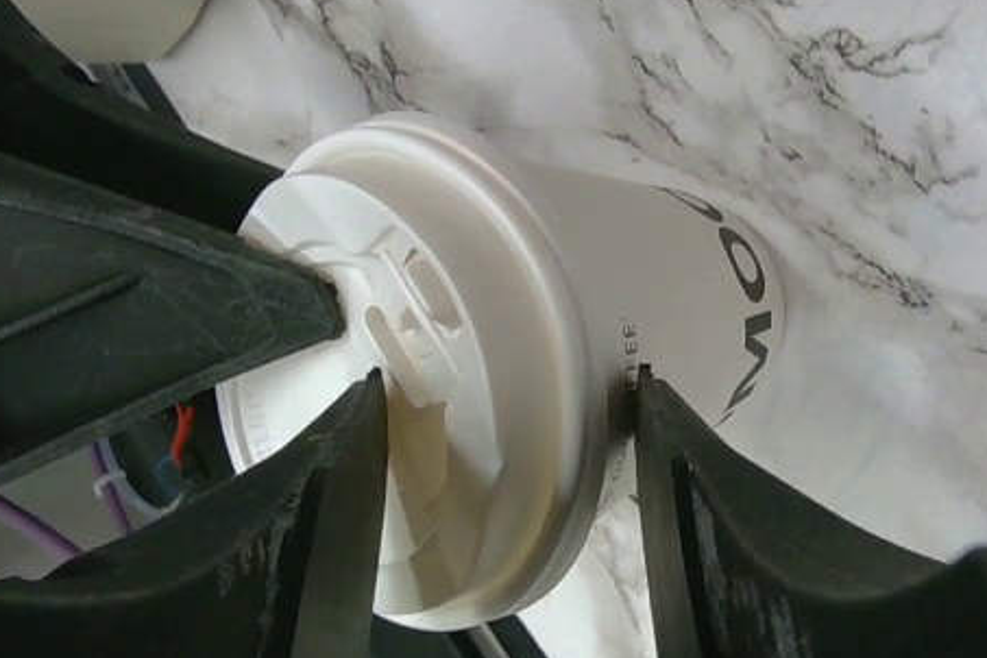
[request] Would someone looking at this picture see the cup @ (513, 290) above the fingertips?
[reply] Yes.
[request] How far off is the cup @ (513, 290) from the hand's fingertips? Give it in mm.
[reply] 27 millimeters.
